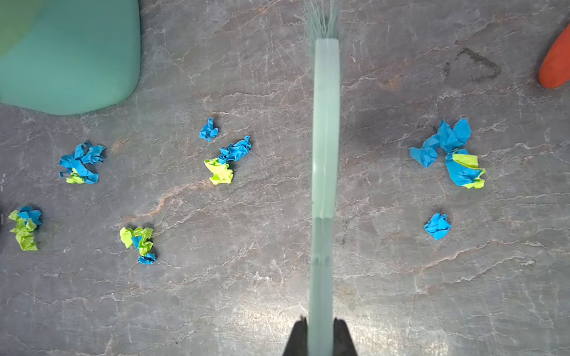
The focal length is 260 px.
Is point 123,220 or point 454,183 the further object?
point 123,220

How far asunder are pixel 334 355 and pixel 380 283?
199 millimetres

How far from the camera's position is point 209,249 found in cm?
33.0

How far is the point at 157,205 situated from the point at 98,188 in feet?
0.370

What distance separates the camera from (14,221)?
0.481 meters

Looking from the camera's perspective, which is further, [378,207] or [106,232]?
[106,232]

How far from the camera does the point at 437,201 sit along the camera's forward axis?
9.16 inches

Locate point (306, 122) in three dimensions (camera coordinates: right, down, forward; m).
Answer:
(0.027, -0.059, 0.293)

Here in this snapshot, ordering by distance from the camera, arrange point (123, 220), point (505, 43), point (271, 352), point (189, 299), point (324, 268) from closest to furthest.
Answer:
1. point (324, 268)
2. point (505, 43)
3. point (271, 352)
4. point (189, 299)
5. point (123, 220)

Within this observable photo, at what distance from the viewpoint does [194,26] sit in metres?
0.367

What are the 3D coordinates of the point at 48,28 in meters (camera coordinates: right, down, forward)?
(-0.232, -0.138, 0.295)

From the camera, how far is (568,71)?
19.0cm

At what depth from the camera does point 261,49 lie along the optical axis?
0.324 m

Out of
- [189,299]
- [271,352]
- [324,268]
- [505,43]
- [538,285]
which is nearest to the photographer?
[324,268]

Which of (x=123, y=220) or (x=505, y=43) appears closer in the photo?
(x=505, y=43)

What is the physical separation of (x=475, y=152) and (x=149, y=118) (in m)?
0.403

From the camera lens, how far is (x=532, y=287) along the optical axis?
7.71 inches

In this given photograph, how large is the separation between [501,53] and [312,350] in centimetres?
29.1

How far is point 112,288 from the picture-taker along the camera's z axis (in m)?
0.387

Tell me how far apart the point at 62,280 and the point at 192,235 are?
0.801 feet

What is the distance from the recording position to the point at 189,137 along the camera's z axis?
14.01 inches

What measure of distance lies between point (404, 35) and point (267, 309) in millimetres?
317

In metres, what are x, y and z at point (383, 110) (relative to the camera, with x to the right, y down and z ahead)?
(0.104, -0.065, 0.260)
